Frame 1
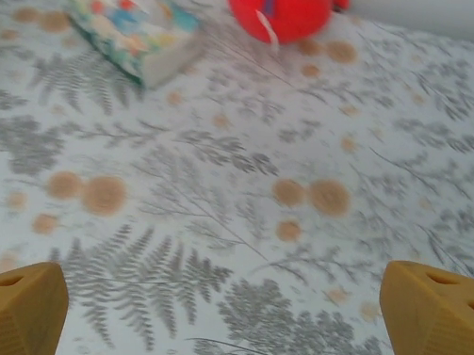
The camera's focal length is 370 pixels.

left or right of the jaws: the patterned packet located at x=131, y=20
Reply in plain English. Relative to my fingers, the patterned packet located at x=131, y=20 is on my left.
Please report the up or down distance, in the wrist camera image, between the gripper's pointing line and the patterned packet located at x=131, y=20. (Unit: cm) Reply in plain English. In the gripper's frame, the patterned packet located at x=131, y=20 sits relative to its pointing line, up or down, at 1.9 centimeters up.
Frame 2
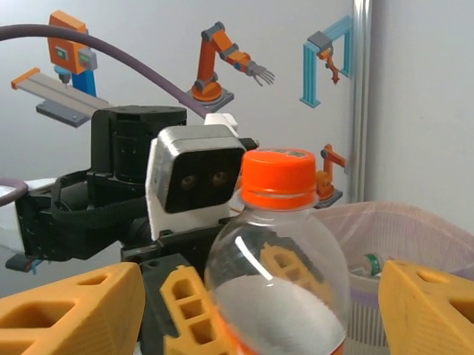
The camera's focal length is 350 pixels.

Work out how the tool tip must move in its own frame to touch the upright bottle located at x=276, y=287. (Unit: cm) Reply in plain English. Relative to the gripper's fingertips, the upright bottle located at x=276, y=287 is positioned 0.6 centimeters to the right, 2.9 centimeters down and 2.4 centimeters forward.
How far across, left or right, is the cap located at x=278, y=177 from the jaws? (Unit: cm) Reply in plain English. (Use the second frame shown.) Seen from the wrist camera, the cap located at x=278, y=177 is offset from the fingertips by 0.6 centimeters to the right.
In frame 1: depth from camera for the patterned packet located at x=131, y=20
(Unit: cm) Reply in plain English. From where the picture was taken, the patterned packet located at x=131, y=20 is about 38.5 centimeters away.
